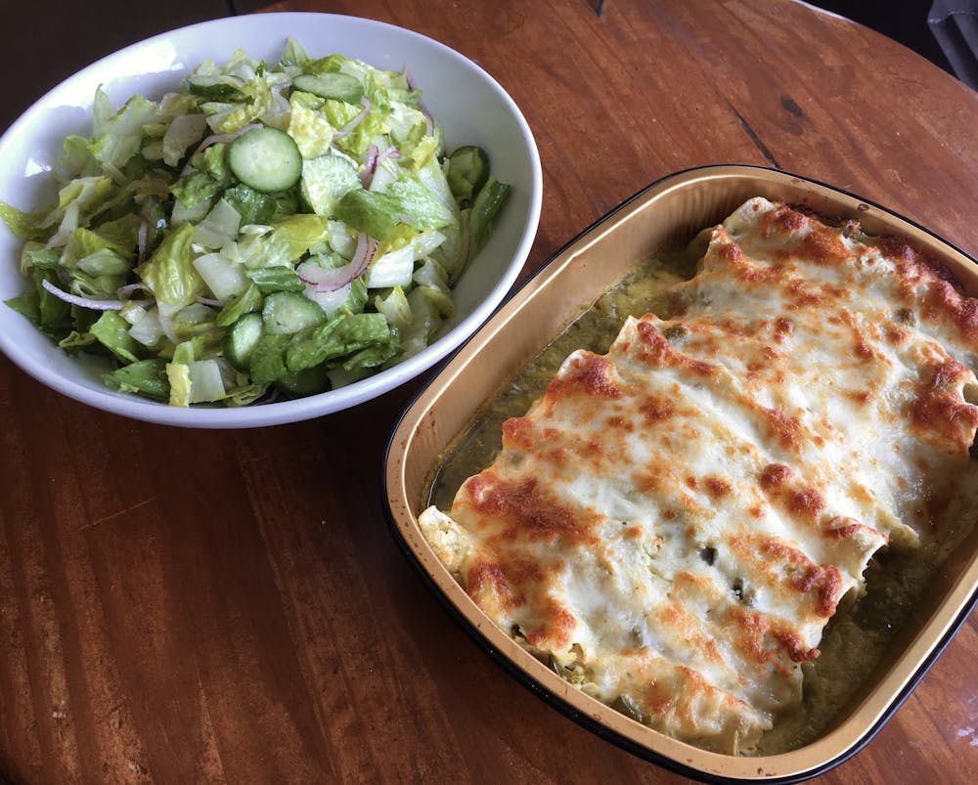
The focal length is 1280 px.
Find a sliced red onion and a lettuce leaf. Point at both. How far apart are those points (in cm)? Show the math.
Sliced red onion: pixel (339, 273), depth ≈ 68.2 cm
Lettuce leaf: pixel (173, 270), depth ≈ 66.0 cm
Gap in the image plane ≈ 8.3 cm
Depth gap = 68.2 − 66.0 = 2.2 cm
Total distance = √(gap in the image plane² + depth gap²) = √(8.3² + 2.2²) = 8.6 cm
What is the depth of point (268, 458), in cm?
69.5
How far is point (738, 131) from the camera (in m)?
0.86
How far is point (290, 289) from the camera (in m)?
0.67
